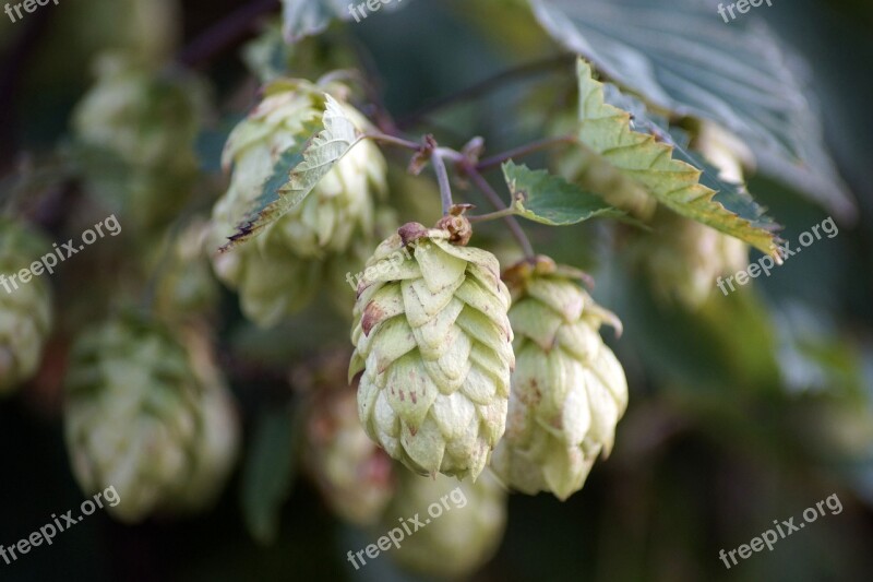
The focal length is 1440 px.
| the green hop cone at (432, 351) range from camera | 22 cm. |
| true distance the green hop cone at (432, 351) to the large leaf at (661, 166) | 5 cm. |
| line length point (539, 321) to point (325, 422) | 9 cm. |
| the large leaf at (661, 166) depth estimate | 24 cm. |
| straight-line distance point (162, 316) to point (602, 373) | 12 cm. |
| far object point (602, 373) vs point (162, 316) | Point (162, 316). |
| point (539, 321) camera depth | 24 cm. |
